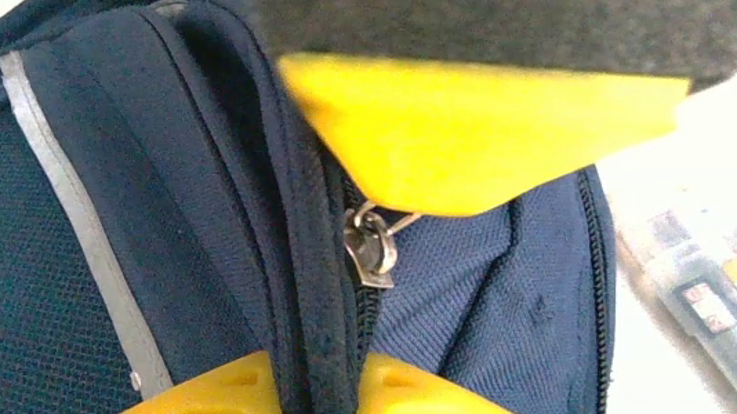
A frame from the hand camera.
From the current fingertip position, the bag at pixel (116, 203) is reached by moving 5.3 centimetres left, 0.5 centimetres up and 5.7 centimetres forward.
